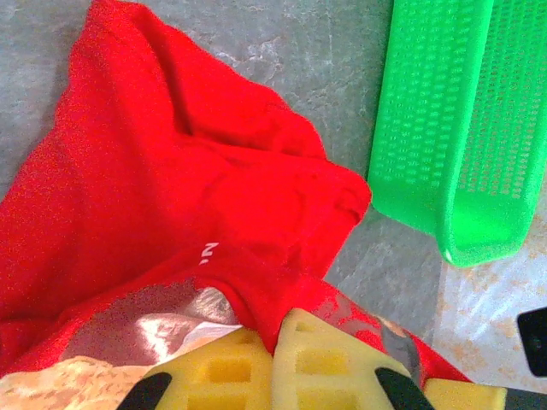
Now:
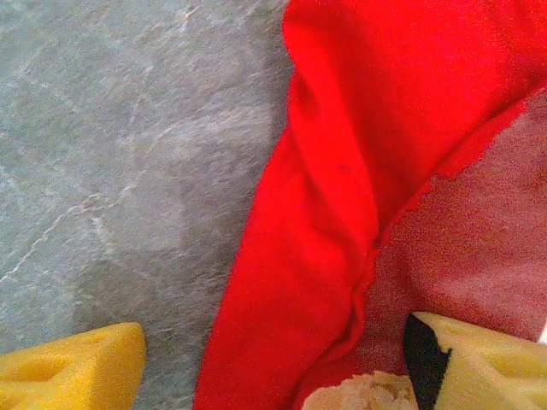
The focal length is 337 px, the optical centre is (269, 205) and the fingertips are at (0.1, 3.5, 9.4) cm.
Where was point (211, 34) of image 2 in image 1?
[29, 28]
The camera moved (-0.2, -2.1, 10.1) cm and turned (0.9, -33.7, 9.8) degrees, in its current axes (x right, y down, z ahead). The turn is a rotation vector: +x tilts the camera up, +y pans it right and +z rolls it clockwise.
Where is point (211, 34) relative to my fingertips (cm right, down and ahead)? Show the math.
In image 1: (29, 28)
Lens distortion: small
With the camera's turn undone = (29, 28) rotated by (-0.9, 33.7, -9.8) degrees = (239, 89)
Shift in y = 89 - 34 = 55 px
Pixels from centre = 89 - 205 = -116 px
Depth = (focal length × move down - pixels from centre × move ahead) / shift = (337 × (-2.1) - (-116) × 10.1) / 55 = (-707.7 - (-1171.6)) / 55 = 463.9 / 55 = 8.4 cm
Right of the camera = (x - centre x) × depth / focal length = (211 - 269) × 8.4 / 337 = -1.4 cm
Down from the camera = (y - centre y) × depth / focal length = (34 - 205) × 8.4 / 337 = -4.3 cm
From the fingertips = (right, down, depth) - fingertips = (-1.4, -4.3, 8.4) - (0.1, 3.5, 9.4) = (-1.5, -7.8, -1.0) cm
Between the fingers? no
